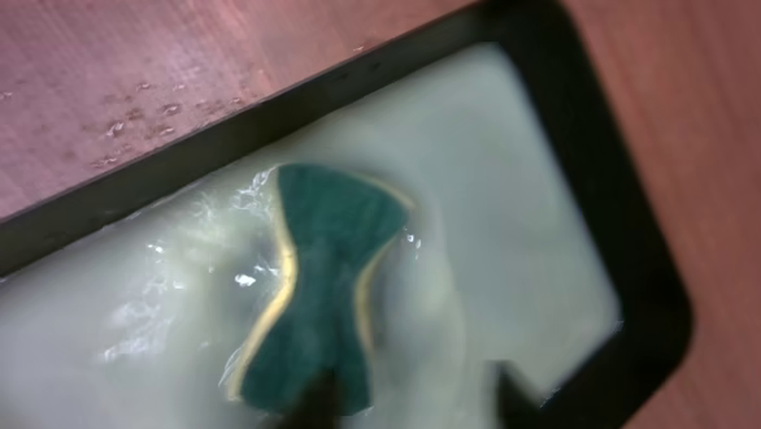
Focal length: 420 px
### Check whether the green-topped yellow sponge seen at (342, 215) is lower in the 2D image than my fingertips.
no

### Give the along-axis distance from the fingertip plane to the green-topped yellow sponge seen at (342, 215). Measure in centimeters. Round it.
around 6 centimeters

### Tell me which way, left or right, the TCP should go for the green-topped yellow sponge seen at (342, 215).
left

